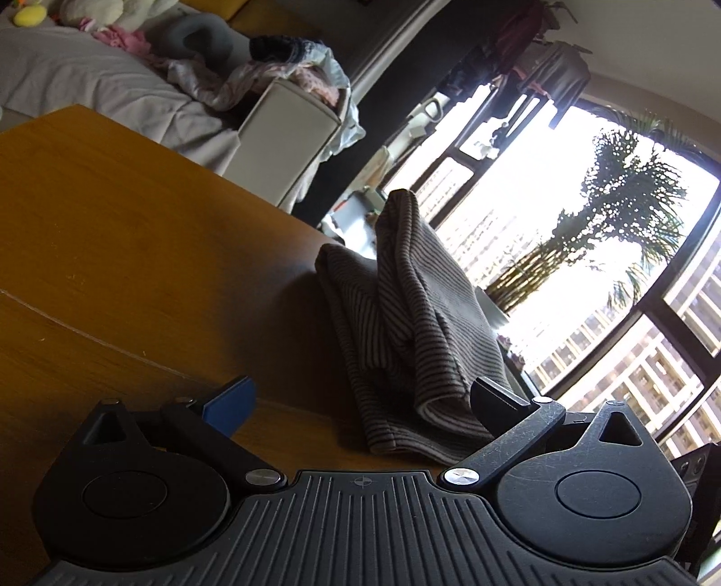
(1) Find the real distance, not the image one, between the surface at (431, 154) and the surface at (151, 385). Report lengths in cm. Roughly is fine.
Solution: around 404cm
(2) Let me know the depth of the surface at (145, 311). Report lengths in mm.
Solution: around 153mm
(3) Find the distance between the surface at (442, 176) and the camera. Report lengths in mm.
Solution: around 3414mm
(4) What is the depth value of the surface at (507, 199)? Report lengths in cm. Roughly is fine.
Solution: around 262cm
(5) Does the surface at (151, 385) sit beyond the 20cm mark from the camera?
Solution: no
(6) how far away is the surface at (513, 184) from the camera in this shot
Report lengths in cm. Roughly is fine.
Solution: around 260cm
